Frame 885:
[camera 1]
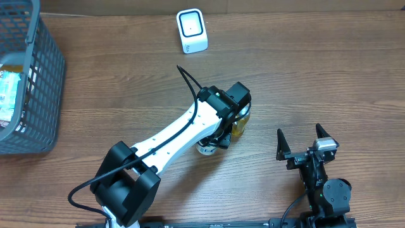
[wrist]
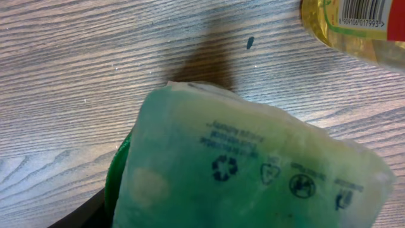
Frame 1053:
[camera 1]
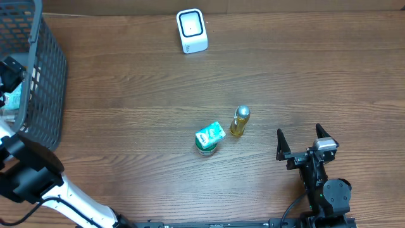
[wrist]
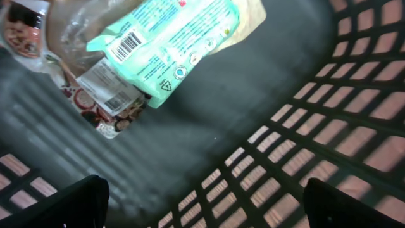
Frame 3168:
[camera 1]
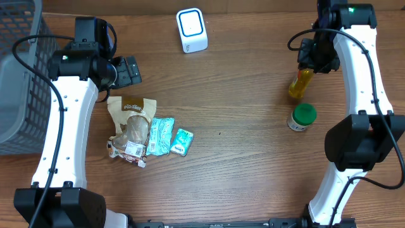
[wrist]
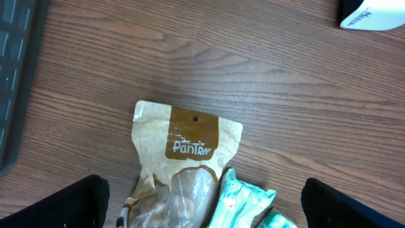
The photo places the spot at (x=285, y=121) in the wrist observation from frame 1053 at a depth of 0.216 metres.
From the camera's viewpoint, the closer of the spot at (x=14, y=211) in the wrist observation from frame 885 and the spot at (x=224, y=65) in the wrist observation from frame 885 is the spot at (x=224, y=65) in the wrist observation from frame 885.
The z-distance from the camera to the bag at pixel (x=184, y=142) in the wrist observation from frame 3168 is 0.250 metres.
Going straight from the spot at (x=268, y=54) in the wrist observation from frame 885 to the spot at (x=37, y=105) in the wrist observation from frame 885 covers 0.200 metres.
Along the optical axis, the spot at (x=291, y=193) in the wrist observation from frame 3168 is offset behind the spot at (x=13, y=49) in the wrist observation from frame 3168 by 0.084 metres.
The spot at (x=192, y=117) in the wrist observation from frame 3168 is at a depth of 0.268 metres.
